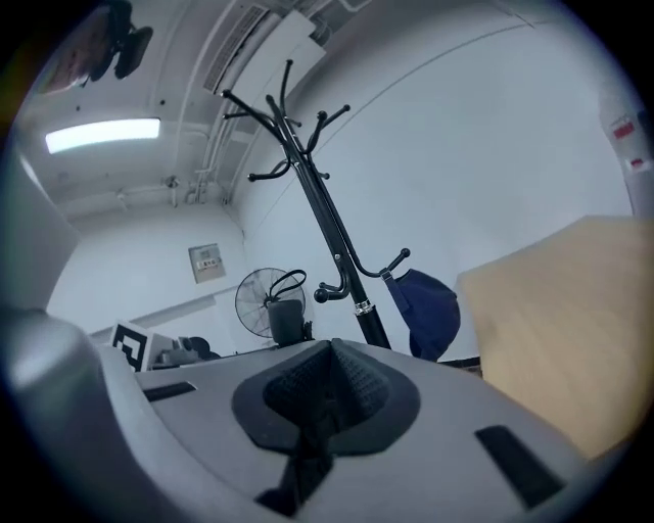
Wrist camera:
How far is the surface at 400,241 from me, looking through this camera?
1.07 m
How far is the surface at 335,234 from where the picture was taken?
0.34 m
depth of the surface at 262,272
1.77 m
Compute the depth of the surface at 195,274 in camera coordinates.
1.89 m
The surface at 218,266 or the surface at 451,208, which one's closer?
The surface at 451,208
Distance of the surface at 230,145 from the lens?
1.67 m
